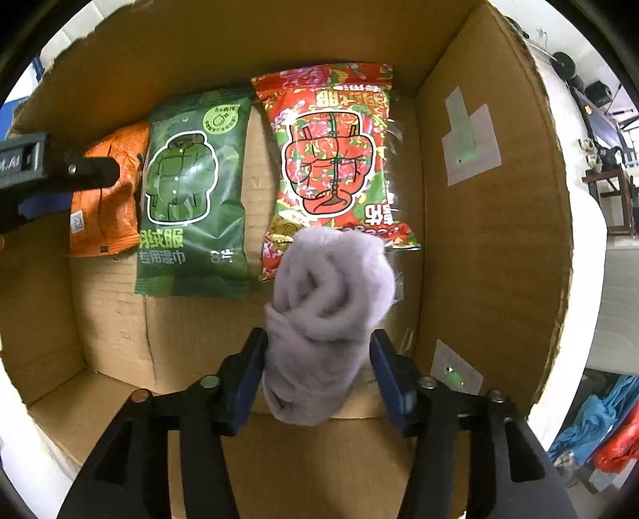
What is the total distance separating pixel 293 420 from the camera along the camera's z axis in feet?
0.365

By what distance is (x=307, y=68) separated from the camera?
0.121 m

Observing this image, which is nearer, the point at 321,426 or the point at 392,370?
the point at 392,370

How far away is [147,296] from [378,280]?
0.172 m

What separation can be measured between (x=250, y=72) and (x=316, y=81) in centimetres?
4.8

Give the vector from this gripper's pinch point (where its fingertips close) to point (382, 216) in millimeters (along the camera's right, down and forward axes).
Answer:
(37, -66, 8)

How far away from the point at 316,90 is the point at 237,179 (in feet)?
0.258

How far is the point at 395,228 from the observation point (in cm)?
13.7

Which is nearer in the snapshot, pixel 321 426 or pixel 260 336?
pixel 260 336

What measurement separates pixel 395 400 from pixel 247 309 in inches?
4.58

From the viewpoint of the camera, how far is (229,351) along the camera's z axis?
16.3 cm

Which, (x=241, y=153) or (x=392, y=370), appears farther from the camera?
(x=241, y=153)

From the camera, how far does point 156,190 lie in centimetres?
13.6

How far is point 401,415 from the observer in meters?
0.064

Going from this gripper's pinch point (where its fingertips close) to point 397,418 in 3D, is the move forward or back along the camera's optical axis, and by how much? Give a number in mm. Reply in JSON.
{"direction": "back", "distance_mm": 63}

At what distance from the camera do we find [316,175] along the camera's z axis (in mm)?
135

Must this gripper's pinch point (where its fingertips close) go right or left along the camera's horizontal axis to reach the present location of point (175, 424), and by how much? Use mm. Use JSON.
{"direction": "left", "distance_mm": 49}

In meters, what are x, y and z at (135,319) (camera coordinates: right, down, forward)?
(-0.154, 0.043, 0.161)

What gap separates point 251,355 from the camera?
0.092 metres

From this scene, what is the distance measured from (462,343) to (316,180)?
0.122 metres

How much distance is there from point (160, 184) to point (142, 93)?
8.4cm

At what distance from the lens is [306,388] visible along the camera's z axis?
0.106 metres

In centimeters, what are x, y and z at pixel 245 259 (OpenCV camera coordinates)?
(-4.4, -0.5, 14.7)

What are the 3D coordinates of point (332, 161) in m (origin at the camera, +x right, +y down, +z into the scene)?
(0.009, -0.062, 0.134)

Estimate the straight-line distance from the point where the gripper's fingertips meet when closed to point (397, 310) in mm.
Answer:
61
